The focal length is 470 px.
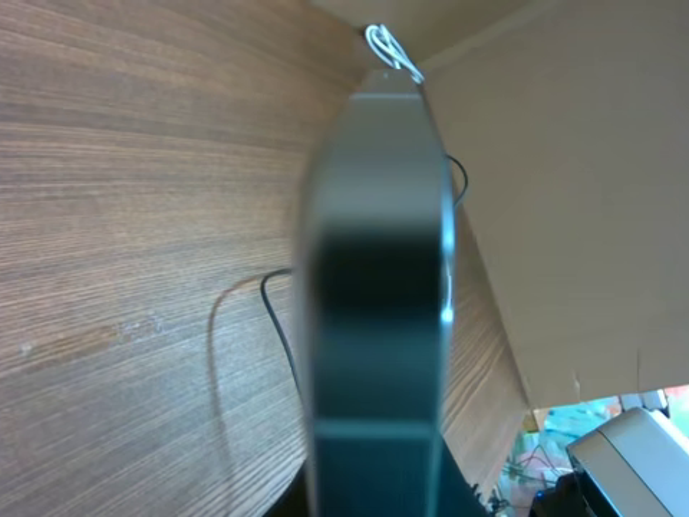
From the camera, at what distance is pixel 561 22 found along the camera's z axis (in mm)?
802

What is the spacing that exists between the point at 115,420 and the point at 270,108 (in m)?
0.361

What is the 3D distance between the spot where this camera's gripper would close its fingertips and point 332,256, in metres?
0.056

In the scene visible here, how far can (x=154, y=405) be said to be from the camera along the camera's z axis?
33.1cm

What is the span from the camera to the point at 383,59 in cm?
84.1

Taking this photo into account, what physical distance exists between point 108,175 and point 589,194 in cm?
78.7

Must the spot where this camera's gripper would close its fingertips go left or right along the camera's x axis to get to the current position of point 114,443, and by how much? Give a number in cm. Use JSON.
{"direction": "left", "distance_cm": 15.2}

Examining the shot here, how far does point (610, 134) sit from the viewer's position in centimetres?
78.9

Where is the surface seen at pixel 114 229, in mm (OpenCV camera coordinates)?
(-164, -21, 347)

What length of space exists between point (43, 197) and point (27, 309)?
75 mm

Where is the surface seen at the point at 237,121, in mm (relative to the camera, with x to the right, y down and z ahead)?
(-108, -140, 485)

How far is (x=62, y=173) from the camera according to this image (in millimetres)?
331

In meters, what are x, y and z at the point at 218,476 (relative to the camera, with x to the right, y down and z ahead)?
(-0.093, 0.162, 0.353)

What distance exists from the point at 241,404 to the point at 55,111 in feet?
0.837

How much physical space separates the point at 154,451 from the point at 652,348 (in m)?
0.857

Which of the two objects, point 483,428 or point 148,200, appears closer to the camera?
point 148,200

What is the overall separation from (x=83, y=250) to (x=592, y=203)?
2.671ft

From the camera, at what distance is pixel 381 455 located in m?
0.060

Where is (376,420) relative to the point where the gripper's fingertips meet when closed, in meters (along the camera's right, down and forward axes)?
(-0.003, -0.014, -0.037)

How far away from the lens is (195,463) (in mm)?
341

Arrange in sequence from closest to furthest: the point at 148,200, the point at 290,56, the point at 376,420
the point at 376,420, the point at 148,200, the point at 290,56

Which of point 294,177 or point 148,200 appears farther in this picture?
point 294,177

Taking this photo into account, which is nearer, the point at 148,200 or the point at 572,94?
the point at 148,200

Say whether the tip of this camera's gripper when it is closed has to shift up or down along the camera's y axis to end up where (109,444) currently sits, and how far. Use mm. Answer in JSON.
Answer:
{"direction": "down", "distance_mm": 82}

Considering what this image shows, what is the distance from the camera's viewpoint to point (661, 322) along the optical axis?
79.9 centimetres

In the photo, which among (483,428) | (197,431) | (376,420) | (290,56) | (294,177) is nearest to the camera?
(376,420)

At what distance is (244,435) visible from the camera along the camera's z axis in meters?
0.380
